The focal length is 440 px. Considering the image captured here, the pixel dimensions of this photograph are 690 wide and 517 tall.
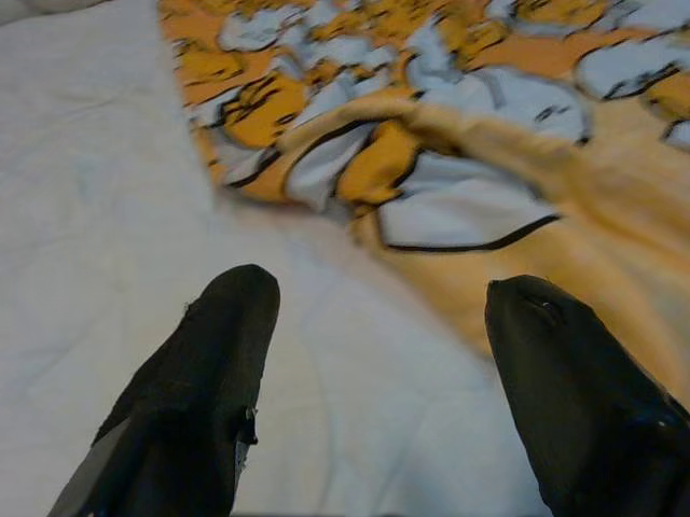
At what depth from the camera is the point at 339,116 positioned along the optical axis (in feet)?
1.053

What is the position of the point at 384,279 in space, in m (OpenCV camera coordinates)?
(0.024, 0.013, 0.309)

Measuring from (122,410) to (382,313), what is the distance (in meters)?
0.235

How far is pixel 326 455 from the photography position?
0.799 feet

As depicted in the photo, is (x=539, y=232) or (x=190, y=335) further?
(x=539, y=232)

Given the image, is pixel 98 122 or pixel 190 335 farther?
pixel 98 122

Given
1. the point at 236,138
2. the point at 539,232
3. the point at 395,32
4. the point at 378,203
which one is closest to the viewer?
the point at 539,232

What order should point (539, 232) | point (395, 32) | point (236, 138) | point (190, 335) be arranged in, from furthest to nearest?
point (395, 32), point (236, 138), point (539, 232), point (190, 335)

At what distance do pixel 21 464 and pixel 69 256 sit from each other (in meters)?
0.173

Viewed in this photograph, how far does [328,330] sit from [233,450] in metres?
0.216

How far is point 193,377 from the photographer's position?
0.208ft

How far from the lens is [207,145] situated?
0.456 m

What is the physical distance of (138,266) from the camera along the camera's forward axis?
35.0cm

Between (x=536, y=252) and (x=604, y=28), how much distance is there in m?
0.439

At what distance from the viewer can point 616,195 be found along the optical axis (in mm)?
277

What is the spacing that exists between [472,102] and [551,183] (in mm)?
177

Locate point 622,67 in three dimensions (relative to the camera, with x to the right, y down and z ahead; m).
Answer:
(0.281, -0.201, 0.454)

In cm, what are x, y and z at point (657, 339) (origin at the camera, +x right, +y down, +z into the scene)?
(14.4, 3.7, 20.7)

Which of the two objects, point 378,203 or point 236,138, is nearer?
point 378,203

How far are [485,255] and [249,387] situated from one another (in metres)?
0.213

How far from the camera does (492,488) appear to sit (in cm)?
23.3

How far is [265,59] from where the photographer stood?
1.892 ft

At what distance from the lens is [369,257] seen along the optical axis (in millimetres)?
324
